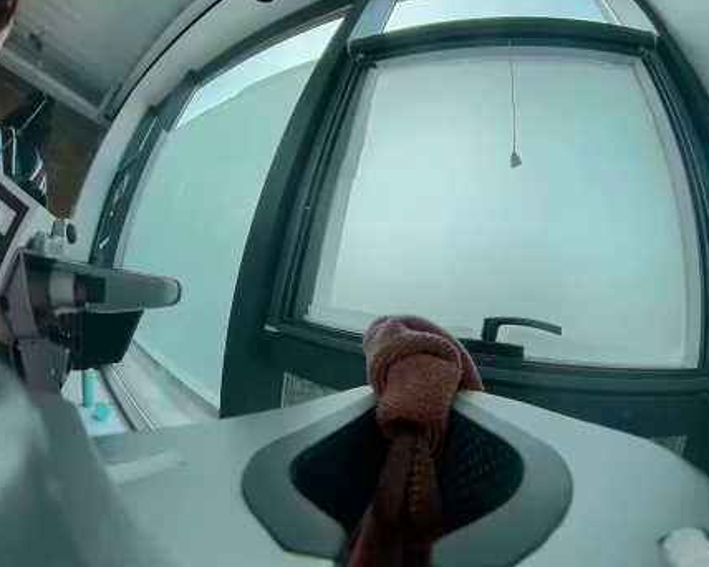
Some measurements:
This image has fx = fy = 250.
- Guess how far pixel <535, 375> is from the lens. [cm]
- 28.3 cm
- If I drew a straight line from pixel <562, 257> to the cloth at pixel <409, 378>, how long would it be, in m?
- 0.433 m
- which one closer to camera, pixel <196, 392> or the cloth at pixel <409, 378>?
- the cloth at pixel <409, 378>
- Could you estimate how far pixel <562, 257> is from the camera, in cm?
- 34.0 cm
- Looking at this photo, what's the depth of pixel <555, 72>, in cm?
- 36.4 cm
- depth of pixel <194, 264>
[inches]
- 33.0 in
